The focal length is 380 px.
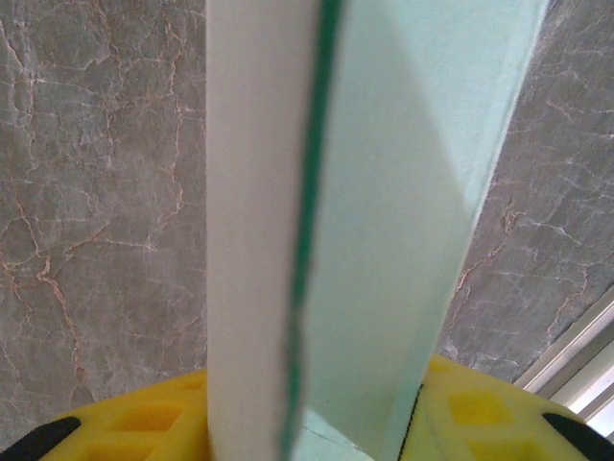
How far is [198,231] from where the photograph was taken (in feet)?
0.55

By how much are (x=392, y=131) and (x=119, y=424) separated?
0.07 metres

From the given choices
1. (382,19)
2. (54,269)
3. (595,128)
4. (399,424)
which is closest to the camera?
(382,19)

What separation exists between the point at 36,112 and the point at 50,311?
0.309 ft

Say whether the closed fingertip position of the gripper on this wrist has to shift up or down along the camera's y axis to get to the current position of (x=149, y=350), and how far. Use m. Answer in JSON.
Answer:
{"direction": "down", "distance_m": 0.026}

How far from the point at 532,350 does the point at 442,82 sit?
199 mm

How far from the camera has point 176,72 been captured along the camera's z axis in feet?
0.46

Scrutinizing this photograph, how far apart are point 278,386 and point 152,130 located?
123 mm

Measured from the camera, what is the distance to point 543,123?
0.15m

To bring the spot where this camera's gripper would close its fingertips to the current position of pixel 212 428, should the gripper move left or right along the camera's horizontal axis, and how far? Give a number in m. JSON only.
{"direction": "left", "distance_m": 0.018}

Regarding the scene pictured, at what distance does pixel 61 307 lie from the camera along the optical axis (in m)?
0.18

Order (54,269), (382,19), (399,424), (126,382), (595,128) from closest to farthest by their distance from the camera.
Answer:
1. (382,19)
2. (399,424)
3. (595,128)
4. (54,269)
5. (126,382)

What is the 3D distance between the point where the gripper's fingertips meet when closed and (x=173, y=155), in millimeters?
103

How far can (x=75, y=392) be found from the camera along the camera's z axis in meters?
0.20

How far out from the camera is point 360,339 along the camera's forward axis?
0.194 feet

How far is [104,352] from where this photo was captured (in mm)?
192

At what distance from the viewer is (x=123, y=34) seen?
135 millimetres

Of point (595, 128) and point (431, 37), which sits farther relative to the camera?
point (595, 128)

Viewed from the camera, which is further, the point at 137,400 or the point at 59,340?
the point at 59,340

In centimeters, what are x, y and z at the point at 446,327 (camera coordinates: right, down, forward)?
(7.3, 4.9, 19.1)

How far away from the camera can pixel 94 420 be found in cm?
6.4

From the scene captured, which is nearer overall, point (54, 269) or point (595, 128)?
point (595, 128)

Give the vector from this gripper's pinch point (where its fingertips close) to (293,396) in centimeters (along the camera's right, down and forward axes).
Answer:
(-0.3, -0.8, -3.2)

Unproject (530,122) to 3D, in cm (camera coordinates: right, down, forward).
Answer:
(9.2, -4.4, 15.1)

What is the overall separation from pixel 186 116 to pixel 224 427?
0.12m

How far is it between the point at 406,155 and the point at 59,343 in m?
0.20

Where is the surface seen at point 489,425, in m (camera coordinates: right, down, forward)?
(0.030, 0.031, 0.060)
